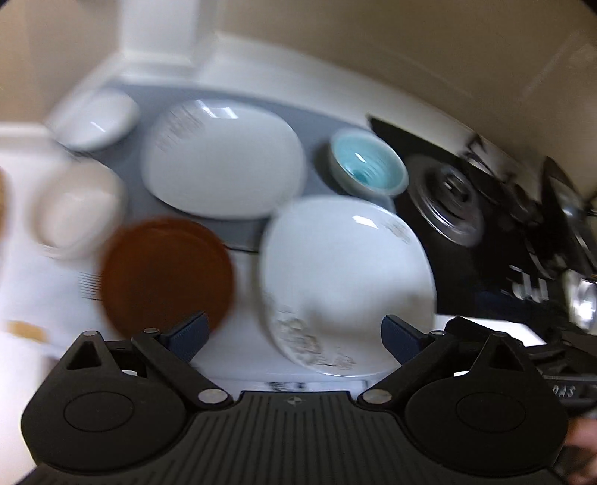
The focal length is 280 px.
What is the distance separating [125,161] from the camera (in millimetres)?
304

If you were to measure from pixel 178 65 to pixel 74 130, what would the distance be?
0.213 m

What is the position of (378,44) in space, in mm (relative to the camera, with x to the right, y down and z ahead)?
(171, -425, 447)

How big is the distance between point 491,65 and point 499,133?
0.223 meters

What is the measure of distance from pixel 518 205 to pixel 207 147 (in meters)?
0.668

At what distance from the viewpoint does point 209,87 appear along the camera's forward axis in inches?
16.84

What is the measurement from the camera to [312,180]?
381mm

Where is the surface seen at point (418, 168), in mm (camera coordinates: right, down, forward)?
(233, -156, 484)

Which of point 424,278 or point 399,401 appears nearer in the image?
point 399,401

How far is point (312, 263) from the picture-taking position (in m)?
0.322

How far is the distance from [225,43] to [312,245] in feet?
1.550

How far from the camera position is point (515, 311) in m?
0.415

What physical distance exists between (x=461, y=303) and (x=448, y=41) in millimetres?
526

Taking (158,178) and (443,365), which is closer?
(443,365)

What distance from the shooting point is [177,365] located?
2.91 inches

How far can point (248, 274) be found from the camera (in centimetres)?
29.4

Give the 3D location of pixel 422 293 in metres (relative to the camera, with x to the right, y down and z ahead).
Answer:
(0.158, 0.053, 0.324)

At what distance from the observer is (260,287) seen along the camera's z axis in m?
0.286

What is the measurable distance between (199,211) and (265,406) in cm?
26.7

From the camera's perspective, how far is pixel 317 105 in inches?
19.20

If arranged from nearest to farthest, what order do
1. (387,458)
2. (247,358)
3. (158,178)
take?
(387,458) < (247,358) < (158,178)

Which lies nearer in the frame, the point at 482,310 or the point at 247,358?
the point at 247,358

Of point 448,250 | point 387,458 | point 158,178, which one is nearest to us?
point 387,458
